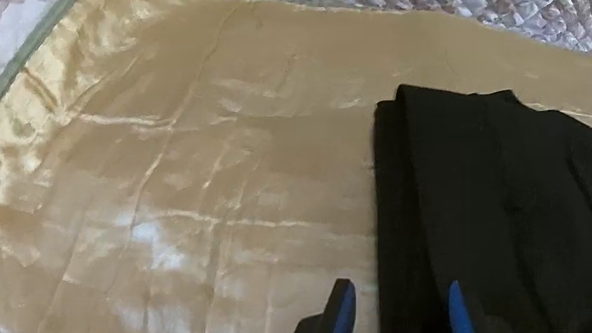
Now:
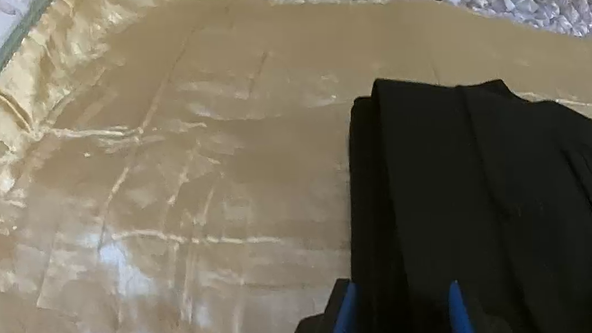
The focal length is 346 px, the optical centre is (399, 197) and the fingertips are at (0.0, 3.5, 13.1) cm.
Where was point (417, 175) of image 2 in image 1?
[439, 171]
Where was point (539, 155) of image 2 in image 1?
[546, 159]
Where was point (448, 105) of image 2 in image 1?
[470, 111]
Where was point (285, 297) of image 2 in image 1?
[316, 276]
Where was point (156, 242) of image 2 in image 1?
[191, 222]
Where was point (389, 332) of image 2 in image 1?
[413, 308]
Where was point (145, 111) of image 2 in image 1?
[178, 103]
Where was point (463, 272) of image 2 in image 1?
[479, 264]
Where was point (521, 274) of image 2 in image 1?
[529, 262]
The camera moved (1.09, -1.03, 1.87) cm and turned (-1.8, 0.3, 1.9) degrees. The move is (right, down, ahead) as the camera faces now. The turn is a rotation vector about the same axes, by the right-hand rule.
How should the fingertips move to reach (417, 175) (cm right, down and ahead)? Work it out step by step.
In image 1: (439, 171)
Lens distortion: small
Corrected for the turn = (439, 171) rotated by (1.8, -0.3, -1.9) degrees = (436, 159)
Shift in x = 436 − 417 = 19 px
Pixels from centre = 436 − 399 = 37 px
Depth = (focal length × move right − pixels from centre × move ahead) / shift = (346 × 1.09 − 37 × 1.87) / 19 = (377.14 − 69.19) / 19 = 307.95 / 19 = 16.2 cm
Right of the camera = (x − centre x) × depth / focal length = (417 − 399) × 16.2 / 346 = 0.8 cm
Down from the camera = (y − centre y) × depth / focal length = (175 − 197) × 16.2 / 346 = -1.0 cm
From the fingertips = (right, down, depth) − fingertips = (0.8, -1.0, 16.2) − (0.0, 3.5, 13.1) = (0.8, -4.5, 3.1) cm
Between the fingers? no
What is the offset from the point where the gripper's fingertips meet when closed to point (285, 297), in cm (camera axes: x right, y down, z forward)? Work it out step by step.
In image 1: (316, 276)
Lens distortion: too large to triangulate
Estimated depth ≈ 14.4 cm
Right of the camera ≈ -5.1 cm
Down from the camera ≈ 4.5 cm
From the fingertips = (right, down, depth) − fingertips = (-5.1, 4.5, 14.4) − (0.0, 3.5, 13.1) = (-5.1, 1.0, 1.3) cm
Between the fingers? no
